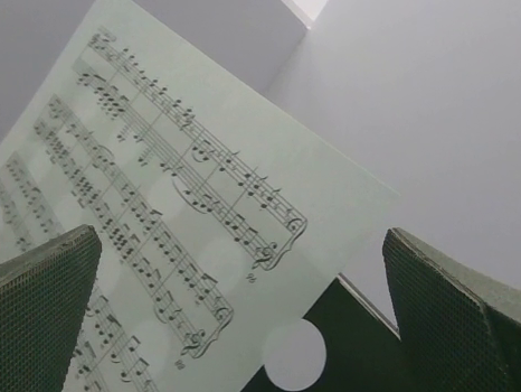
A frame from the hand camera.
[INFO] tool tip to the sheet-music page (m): 0.084
